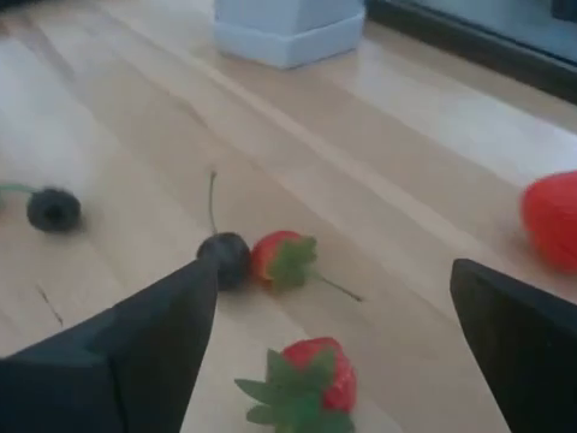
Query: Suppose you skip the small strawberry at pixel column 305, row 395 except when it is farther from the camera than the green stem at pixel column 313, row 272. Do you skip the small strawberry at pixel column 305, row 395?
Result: Yes
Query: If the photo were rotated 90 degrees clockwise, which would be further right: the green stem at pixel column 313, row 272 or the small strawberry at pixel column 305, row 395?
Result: The green stem
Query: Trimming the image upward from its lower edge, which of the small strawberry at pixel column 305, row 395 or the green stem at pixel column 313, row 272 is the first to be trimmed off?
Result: The small strawberry
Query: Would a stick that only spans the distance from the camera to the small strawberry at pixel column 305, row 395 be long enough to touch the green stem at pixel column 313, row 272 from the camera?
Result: No
